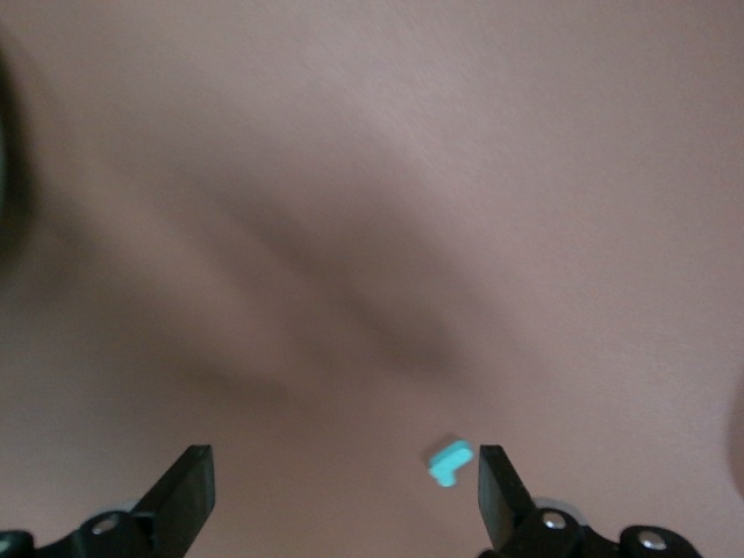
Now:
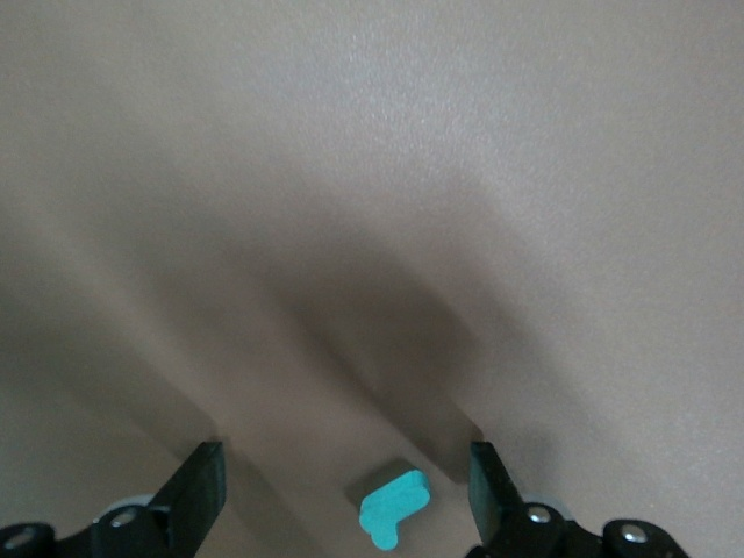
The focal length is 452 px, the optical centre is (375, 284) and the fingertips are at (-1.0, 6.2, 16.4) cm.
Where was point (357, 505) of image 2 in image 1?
[426, 462]
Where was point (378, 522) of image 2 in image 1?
[440, 470]
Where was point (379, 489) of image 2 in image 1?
[439, 452]
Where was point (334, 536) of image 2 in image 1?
[413, 481]
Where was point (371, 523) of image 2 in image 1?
[436, 471]
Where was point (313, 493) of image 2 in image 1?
[399, 457]
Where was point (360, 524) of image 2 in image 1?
[429, 472]
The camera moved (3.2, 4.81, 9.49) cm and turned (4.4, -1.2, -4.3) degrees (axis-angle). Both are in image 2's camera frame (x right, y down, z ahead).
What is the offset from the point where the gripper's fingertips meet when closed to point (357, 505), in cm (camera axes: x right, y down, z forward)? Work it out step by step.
Same point in image 1: (426, 462)
Lens distortion: small
With the camera's turn undone = (426, 462) rotated by (-4.4, 1.2, 4.3) degrees = (422, 508)
Shift in x = 422 - 357 = 65 px
Pixels from centre = 422 - 375 = 47 px
Depth = (focal length × move right - pixels from centre × move ahead) / shift = (452 × 3.2 - 47 × 9.49) / 65 = (1446.4 - 446.03) / 65 = 1000.37 / 65 = 15.4 cm
Right of the camera = (x - centre x) × depth / focal length = (357 - 375) × 15.4 / 452 = -0.6 cm
Down from the camera = (y - centre y) × depth / focal length = (505 - 284) × 15.4 / 452 = 7.5 cm
From the fingertips = (right, down, depth) - fingertips = (-0.6, 7.5, 15.4) - (-1.0, 6.2, 16.4) = (0.4, 1.3, -1.0) cm
Between the fingers? maybe
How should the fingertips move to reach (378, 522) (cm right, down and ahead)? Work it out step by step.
Same point in image 1: (440, 470)
Lens distortion: small
With the camera's turn undone = (440, 470) rotated by (-4.4, 1.2, 4.3) degrees = (436, 518)
Shift in x = 436 - 378 = 58 px
Pixels from centre = 436 - 375 = 61 px
Depth = (focal length × move right - pixels from centre × move ahead) / shift = (452 × 3.2 - 61 × 9.49) / 58 = (1446.4 - 578.89) / 58 = 867.51 / 58 = 15.0 cm
Right of the camera = (x - centre x) × depth / focal length = (378 - 375) × 15.0 / 452 = 0.1 cm
Down from the camera = (y - centre y) × depth / focal length = (522 - 284) × 15.0 / 452 = 7.9 cm
From the fingertips = (right, down, depth) - fingertips = (0.1, 7.9, 15.0) - (-1.0, 6.2, 16.4) = (1.1, 1.7, -1.4) cm
Between the fingers? maybe
